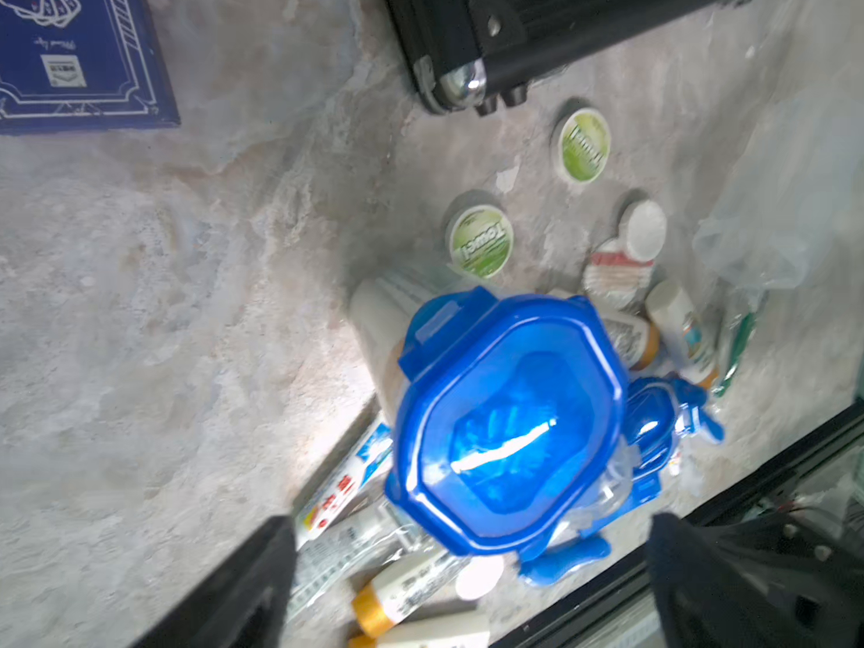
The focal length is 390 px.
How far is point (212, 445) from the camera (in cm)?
23.1
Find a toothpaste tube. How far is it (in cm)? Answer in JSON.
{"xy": [368, 460], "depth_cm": 26.0}
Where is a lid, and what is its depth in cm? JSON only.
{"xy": [526, 392], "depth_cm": 12.8}
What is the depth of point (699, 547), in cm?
7.7
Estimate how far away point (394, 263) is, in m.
0.247
